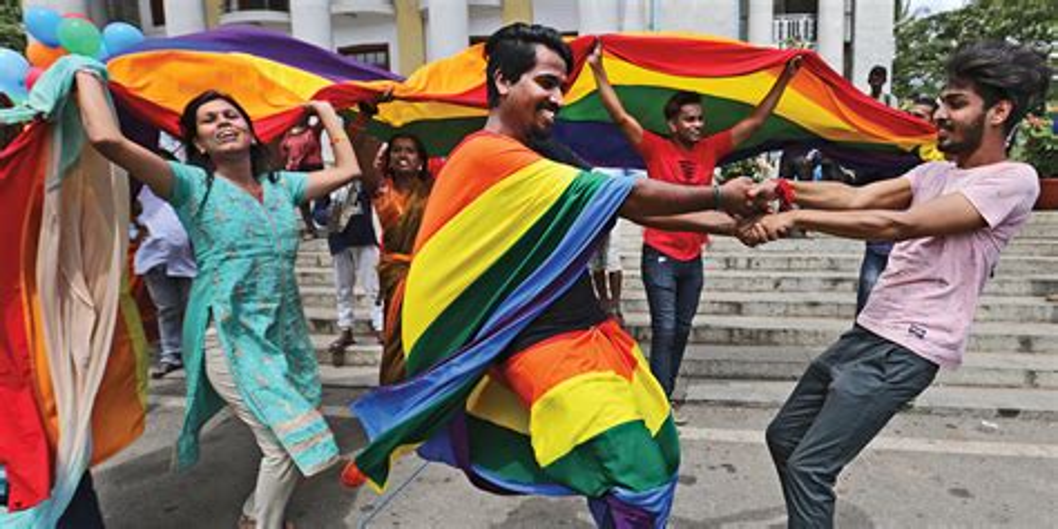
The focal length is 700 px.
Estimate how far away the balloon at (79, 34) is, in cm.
254.5
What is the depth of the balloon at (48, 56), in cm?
278.7
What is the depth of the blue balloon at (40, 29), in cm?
267.4
